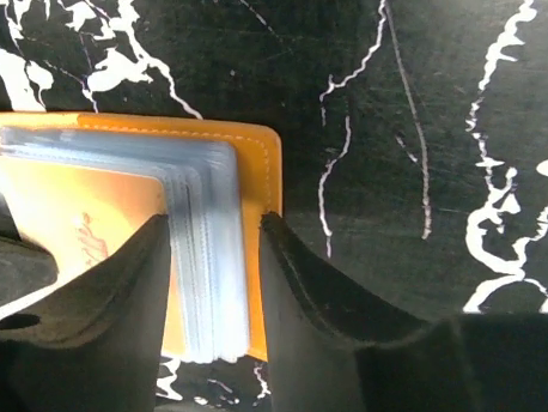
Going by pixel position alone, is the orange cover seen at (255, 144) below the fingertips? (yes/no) No.
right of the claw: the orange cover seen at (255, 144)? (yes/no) yes
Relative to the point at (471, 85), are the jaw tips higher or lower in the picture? In the picture, the jaw tips appear lower than the point at (471, 85).
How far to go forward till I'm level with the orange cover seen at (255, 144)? Around 10 millimeters to go.
